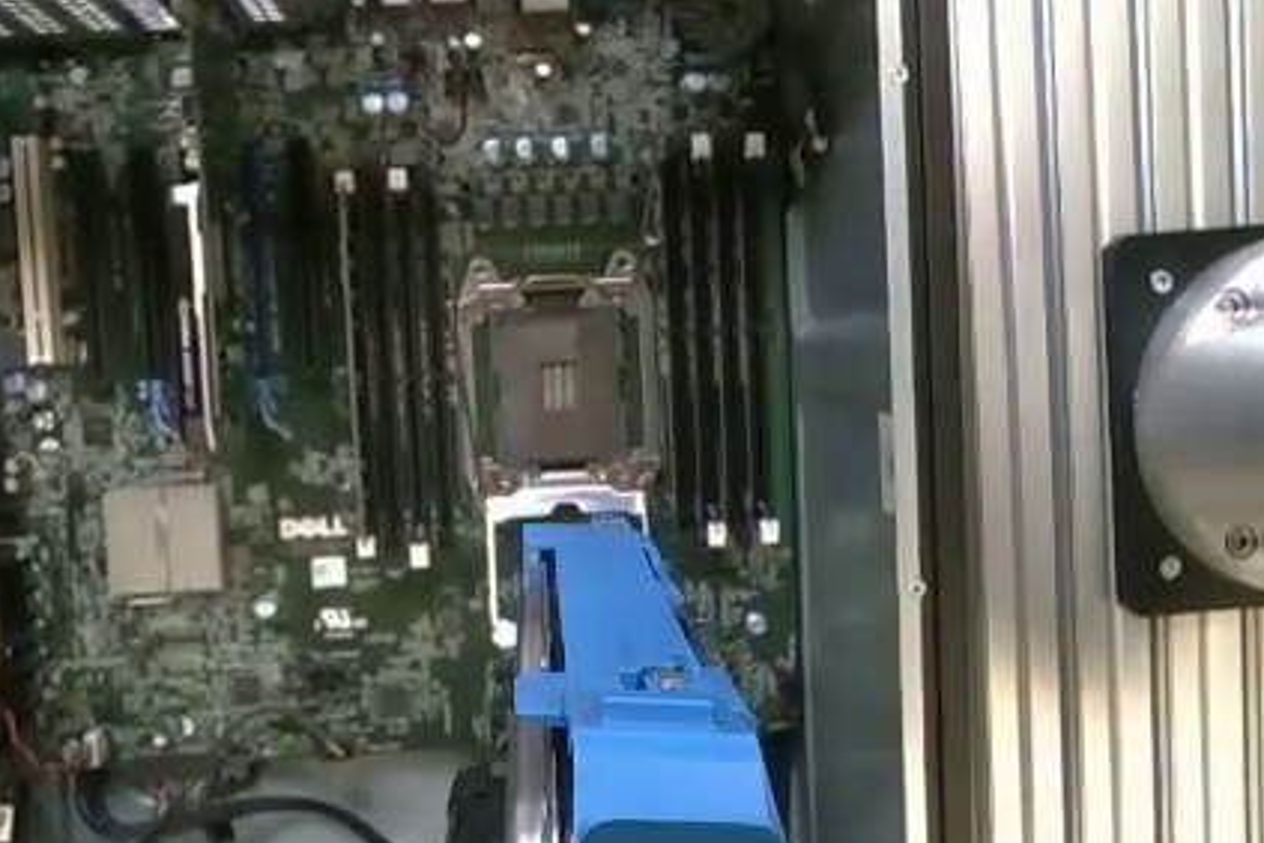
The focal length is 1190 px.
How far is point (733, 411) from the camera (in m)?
0.473
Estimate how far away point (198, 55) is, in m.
0.432
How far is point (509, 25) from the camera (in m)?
0.459
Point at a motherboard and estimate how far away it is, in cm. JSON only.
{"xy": [348, 300], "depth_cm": 46.3}
